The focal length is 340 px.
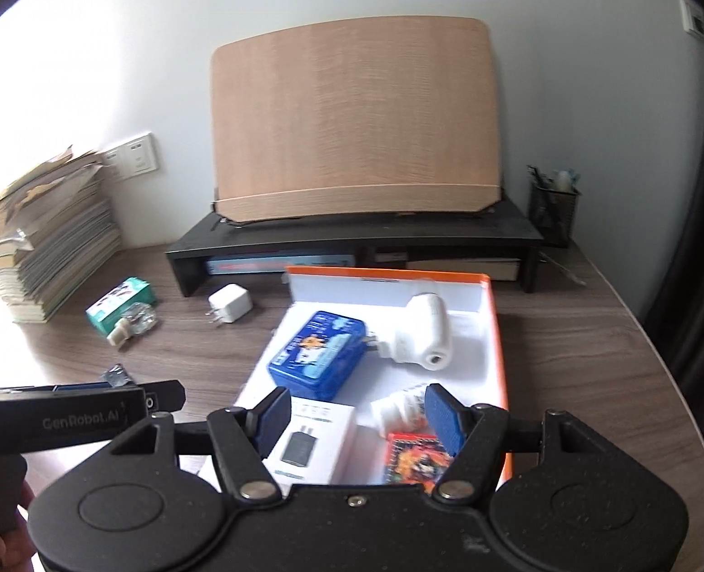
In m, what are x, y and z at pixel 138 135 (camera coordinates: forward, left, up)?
(0.550, 0.442, 0.320)

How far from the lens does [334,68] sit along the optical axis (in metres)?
0.379

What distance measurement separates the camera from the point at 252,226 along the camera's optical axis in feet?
1.494

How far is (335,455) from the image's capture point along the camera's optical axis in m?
0.212

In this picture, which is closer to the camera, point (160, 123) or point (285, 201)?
point (285, 201)

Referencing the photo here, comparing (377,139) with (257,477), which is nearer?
(257,477)

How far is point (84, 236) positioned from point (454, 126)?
74.4 centimetres

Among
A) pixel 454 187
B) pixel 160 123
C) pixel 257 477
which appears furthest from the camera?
pixel 160 123

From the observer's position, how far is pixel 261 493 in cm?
5.2

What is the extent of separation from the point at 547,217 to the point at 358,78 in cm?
35.7

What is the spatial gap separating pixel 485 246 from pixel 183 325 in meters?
0.401

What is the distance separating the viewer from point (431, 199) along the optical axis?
0.406 metres

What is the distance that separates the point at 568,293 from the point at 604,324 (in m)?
0.069

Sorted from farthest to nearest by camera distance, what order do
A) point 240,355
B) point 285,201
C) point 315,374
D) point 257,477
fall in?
point 285,201, point 240,355, point 315,374, point 257,477

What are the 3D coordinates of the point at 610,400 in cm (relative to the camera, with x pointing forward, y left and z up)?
(23.8, -24.6, -10.3)

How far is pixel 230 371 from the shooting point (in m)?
0.331

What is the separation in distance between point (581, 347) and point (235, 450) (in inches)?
14.24

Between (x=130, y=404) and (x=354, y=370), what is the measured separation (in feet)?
0.740

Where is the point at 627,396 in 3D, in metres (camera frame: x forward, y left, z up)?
(0.235, -0.270, -0.102)

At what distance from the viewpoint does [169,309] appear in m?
0.445

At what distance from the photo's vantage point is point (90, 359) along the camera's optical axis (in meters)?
0.363

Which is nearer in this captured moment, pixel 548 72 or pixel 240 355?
pixel 240 355

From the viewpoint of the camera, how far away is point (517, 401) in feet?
0.856
